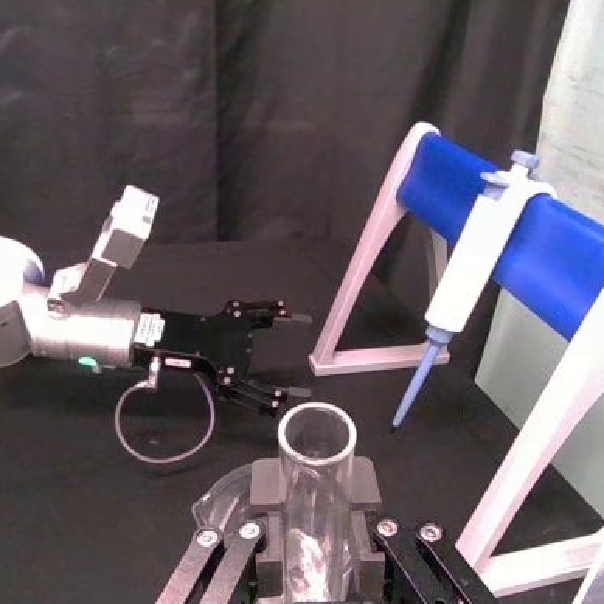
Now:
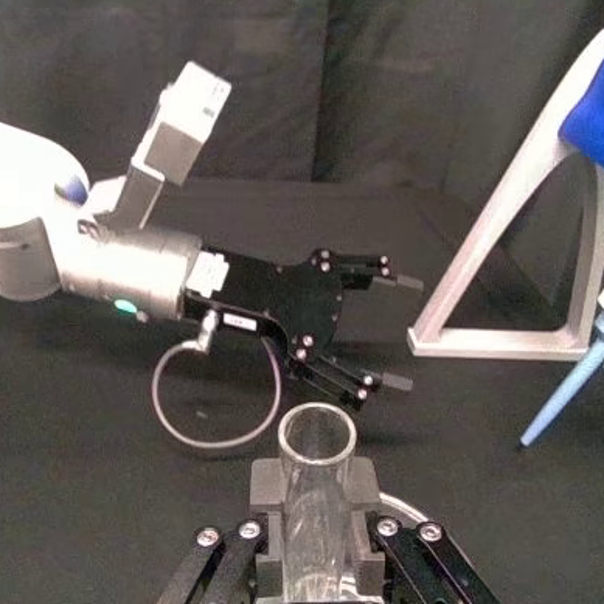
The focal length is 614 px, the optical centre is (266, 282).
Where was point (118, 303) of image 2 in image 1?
[81, 360]
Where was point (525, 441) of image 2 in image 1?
[395, 424]
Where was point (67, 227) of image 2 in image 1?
[38, 306]
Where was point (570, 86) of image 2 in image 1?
[400, 163]
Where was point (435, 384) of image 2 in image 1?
[332, 393]
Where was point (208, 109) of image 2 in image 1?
[146, 217]
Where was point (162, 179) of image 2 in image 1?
[115, 266]
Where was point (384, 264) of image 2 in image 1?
[281, 307]
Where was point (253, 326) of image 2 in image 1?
[188, 365]
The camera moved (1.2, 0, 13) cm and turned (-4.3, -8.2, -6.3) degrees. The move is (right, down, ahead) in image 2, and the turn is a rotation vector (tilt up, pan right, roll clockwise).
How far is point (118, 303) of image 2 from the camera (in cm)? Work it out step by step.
Match in image 1: (81, 360)
Lens distortion: small
Without the rotation = (81, 360) rotated by (4.3, 8.2, 6.3) degrees = (170, 297)
Disparity in x = 170 - 118 = 52 px
Pixels from centre = 170 - 266 = -96 px
Depth = (focal length * move right - pixels from centre * move ahead) / disparity = (614 * 1.2 - (-96) * 13) / 52 = (736.8 - (-1248)) / 52 = 1984.8 / 52 = 38.2 cm
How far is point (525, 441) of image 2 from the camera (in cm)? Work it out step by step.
Match in image 1: (395, 424)
Lens distortion: small
Without the rotation = (395, 424) rotated by (4.3, 8.2, 6.3) degrees = (473, 399)
Disparity in x = 473 - 525 = -52 px
Pixels from centre = 473 - 266 = 207 px
Depth = (focal length * move right - pixels from centre * move ahead) / disparity = (614 * 1.2 - 207 * 13) / (-52) = (736.8 - 2691) / (-52) = -1954.2 / (-52) = 37.6 cm
